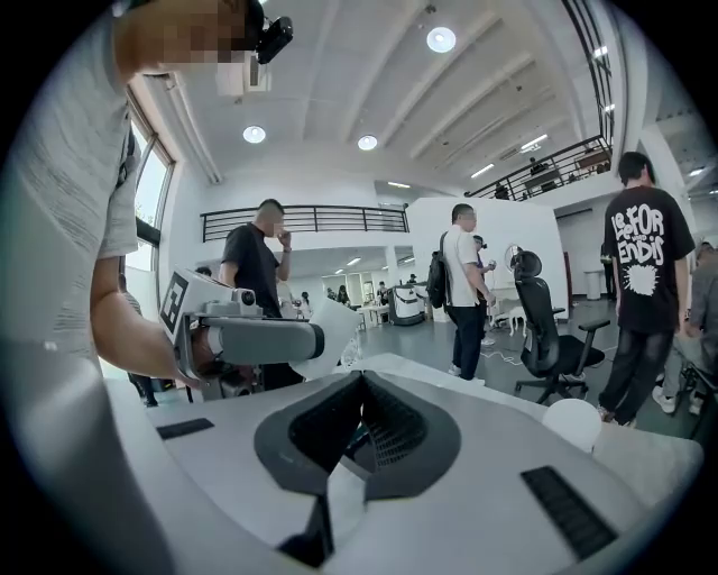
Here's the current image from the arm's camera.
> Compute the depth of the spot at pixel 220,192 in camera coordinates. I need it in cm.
It's 349.8cm away.
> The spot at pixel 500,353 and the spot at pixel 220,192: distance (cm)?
Roughly 698.1cm in a straight line.
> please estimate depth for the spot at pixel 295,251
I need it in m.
I'd say 4.339m.
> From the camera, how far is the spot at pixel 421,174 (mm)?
It's about 5896mm away.
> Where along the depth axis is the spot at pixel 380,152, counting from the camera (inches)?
I'd estimate 206.9in.
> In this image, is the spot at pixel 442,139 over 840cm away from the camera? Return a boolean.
False
